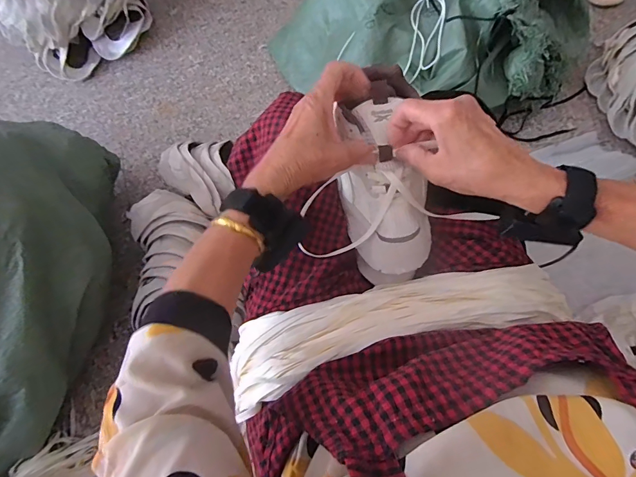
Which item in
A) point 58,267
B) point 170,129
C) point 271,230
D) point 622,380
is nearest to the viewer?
point 622,380

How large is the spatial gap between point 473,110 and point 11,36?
133.8 centimetres

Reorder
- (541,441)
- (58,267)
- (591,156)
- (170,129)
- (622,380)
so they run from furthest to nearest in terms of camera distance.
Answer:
1. (170,129)
2. (591,156)
3. (58,267)
4. (622,380)
5. (541,441)

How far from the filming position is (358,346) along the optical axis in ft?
1.185

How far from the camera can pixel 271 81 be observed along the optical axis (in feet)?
3.552

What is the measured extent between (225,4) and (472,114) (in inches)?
47.16

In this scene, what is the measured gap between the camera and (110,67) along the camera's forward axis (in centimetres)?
115.3

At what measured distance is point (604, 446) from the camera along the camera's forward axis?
20.4cm

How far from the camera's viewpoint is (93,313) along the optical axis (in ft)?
2.249

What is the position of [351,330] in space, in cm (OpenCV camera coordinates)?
(3.3, 9.2, 37.3)

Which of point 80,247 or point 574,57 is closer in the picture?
point 80,247

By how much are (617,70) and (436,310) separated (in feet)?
3.160

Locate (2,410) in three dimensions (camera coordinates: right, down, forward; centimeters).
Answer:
(-49.3, 26.9, 58.9)

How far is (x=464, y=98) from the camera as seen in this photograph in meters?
0.336

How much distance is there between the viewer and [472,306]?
1.255 feet

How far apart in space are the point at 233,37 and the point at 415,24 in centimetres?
59.8

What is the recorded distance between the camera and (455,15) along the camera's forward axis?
789 millimetres

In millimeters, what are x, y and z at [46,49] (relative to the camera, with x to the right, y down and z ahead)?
(-783, -546, 1085)

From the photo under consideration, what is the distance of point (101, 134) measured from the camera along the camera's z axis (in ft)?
3.393

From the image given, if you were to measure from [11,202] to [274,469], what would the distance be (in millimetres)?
527

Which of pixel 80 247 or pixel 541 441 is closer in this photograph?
pixel 541 441

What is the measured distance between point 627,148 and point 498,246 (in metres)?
0.773

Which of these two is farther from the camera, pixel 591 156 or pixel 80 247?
pixel 591 156
